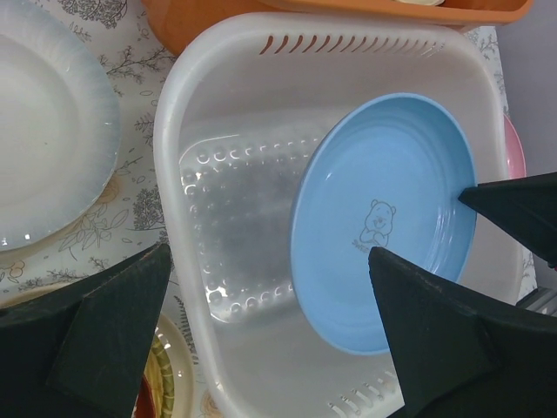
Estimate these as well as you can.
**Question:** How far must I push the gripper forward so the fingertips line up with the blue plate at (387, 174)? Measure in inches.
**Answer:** ~4.5 inches

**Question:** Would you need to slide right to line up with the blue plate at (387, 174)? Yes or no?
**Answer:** Yes

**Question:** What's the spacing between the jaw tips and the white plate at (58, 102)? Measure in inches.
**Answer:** ~9.3 inches

